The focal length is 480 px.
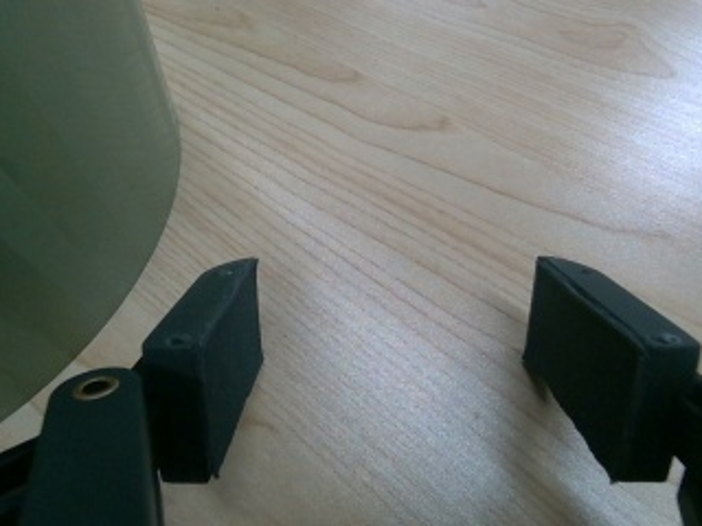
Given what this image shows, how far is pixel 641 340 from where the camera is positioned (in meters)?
0.064

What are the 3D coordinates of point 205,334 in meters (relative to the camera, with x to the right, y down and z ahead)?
(-0.020, 0.010, 0.066)

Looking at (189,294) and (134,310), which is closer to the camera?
(189,294)

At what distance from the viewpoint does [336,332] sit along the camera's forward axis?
0.111 metres

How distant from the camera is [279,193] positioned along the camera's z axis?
131mm

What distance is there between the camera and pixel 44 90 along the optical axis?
78mm

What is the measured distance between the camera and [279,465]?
97 mm

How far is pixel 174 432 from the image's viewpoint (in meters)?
0.066

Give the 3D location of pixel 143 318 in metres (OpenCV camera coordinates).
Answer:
(-0.049, 0.013, 0.114)

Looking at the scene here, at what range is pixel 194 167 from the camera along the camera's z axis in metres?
0.136

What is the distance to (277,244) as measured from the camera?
12.3 cm

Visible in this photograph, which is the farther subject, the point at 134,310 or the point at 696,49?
the point at 696,49

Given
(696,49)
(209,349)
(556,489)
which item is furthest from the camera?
(696,49)

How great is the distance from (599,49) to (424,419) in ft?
0.447

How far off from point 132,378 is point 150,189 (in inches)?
2.61

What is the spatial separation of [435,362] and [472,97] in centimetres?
8.6

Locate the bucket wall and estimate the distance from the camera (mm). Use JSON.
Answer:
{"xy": [14, 198], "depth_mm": 79}

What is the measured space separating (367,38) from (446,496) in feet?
0.464
